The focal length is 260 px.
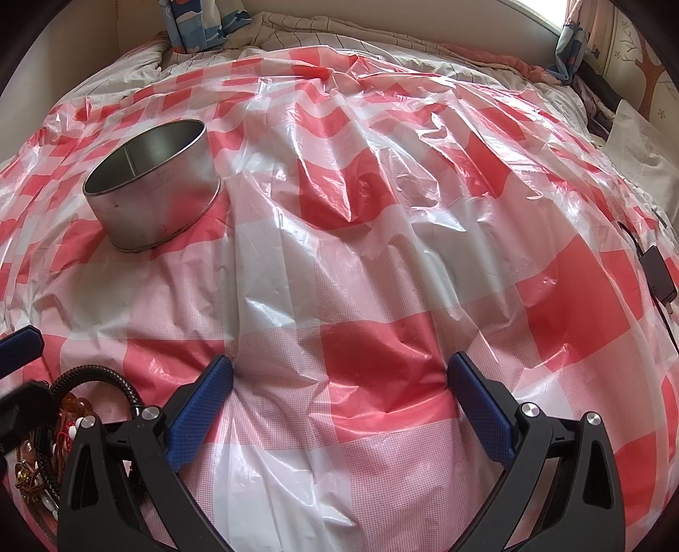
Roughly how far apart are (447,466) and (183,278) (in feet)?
0.485

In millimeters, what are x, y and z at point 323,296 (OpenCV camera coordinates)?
(-7, 5, 109)

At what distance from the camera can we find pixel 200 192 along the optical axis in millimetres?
139

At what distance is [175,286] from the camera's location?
0.116 meters

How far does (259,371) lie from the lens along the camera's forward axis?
9.6cm

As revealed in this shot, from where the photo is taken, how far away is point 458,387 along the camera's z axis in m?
0.089

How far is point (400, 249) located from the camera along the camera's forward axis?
11.6cm

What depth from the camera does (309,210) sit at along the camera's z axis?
136 millimetres

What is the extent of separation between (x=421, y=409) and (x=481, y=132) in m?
0.224

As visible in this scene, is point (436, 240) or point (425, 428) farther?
point (436, 240)

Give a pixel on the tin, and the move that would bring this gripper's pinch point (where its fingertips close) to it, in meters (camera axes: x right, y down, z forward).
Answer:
(151, 186), offset (-0.104, -0.090, -0.022)

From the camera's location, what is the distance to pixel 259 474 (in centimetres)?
7.2

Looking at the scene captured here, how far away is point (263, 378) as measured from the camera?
0.095 metres

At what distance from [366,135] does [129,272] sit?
18.2 centimetres

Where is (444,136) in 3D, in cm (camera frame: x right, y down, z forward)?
(7.9, -11.3, 16.5)

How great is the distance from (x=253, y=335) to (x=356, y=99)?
31.8 centimetres

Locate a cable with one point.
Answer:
(657,273)

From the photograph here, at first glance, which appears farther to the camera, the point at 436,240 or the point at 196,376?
the point at 436,240

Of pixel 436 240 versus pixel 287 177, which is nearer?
pixel 436 240
